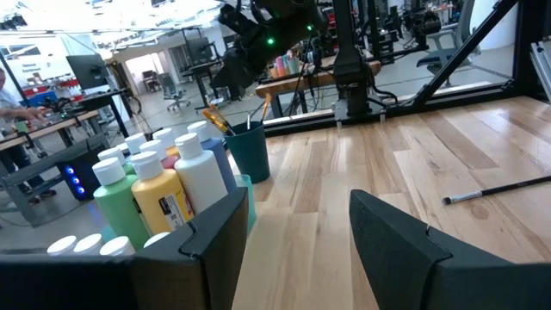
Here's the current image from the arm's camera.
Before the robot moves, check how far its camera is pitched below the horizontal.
Approximately 24 deg.

